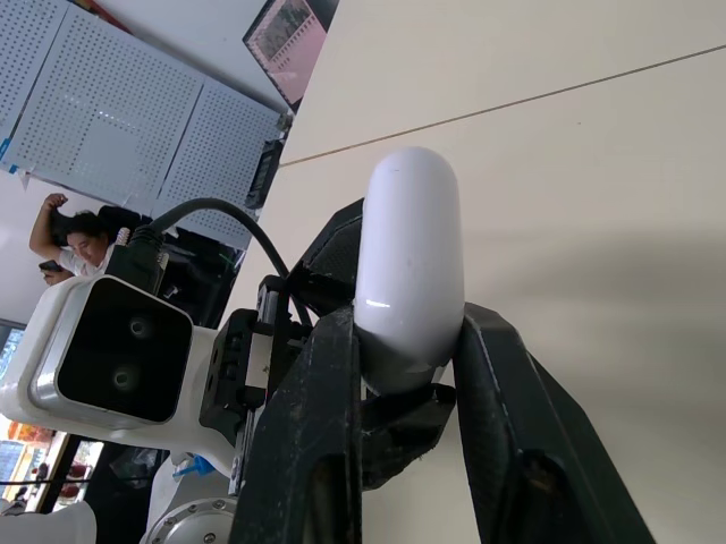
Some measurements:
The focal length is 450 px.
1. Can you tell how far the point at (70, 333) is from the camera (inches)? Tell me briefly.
Measured from the camera, the point at (70, 333) is 5.1 in away.
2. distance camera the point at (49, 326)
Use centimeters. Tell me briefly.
The point at (49, 326) lies at roughly 13.4 cm from the camera.
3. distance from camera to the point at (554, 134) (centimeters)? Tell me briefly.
The distance from the camera to the point at (554, 134) is 26.4 cm.
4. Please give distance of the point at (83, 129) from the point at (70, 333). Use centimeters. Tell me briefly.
The straight-line distance between the point at (83, 129) and the point at (70, 333) is 146.0 cm.
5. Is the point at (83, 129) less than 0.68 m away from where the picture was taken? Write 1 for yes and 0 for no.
0
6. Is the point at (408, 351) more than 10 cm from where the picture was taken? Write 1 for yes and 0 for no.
0
